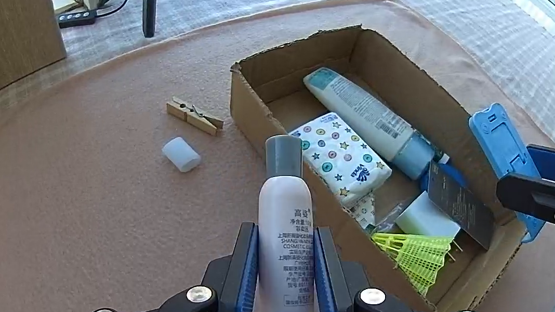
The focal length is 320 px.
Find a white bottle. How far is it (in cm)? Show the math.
Position in the image: (286, 226)
Edge pixels: (259, 229), (312, 228)
Size in the image = sqrt((312 - 259)**2 + (229 - 228)**2) = 53 px
True size ~ 1.9 cm
Distance = focal length * true size / size in the image = 320 * 1.9 / 53 = 11.5 cm
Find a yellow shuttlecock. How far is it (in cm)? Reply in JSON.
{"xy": [419, 252], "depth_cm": 19.0}
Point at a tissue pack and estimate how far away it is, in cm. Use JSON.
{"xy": [343, 161], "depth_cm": 24.1}
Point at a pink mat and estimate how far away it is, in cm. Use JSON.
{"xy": [24, 211], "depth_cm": 20.8}
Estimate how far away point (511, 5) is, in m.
0.758
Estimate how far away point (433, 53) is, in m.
0.436
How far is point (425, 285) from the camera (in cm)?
17.5
